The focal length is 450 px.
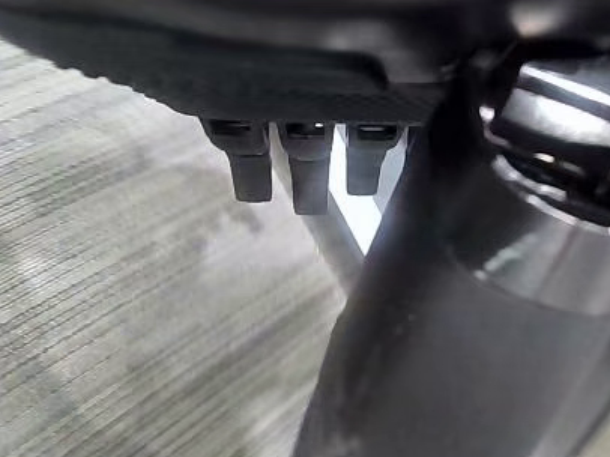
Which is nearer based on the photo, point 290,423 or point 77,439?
point 77,439

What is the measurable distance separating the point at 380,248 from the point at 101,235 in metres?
0.534

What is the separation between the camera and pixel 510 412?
0.061 m

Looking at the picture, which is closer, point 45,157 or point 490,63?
point 490,63

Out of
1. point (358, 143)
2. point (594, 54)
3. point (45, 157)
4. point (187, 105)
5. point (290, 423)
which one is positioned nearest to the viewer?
point (594, 54)

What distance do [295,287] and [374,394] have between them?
1.864ft

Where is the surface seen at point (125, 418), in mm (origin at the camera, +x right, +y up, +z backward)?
(-200, -215, -559)

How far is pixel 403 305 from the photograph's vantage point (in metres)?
0.062

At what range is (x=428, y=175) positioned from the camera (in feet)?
0.201

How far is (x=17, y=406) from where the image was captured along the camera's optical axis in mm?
523

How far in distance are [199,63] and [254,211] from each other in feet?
1.799

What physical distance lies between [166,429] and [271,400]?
0.128 metres

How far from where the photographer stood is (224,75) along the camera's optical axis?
2.66 inches

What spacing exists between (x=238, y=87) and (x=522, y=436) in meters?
0.067

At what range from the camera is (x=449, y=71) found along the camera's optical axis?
0.062 metres

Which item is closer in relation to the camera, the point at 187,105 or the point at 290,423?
the point at 187,105

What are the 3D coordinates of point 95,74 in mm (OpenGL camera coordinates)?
(-31, 23, -71)

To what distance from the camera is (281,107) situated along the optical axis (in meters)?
0.083

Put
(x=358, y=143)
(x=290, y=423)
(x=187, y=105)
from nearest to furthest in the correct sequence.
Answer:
(x=187, y=105)
(x=358, y=143)
(x=290, y=423)

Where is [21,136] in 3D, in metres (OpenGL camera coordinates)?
(-0.296, 0.099, -0.520)

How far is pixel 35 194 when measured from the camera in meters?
0.525

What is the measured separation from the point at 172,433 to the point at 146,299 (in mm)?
162

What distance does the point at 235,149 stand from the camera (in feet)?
0.487
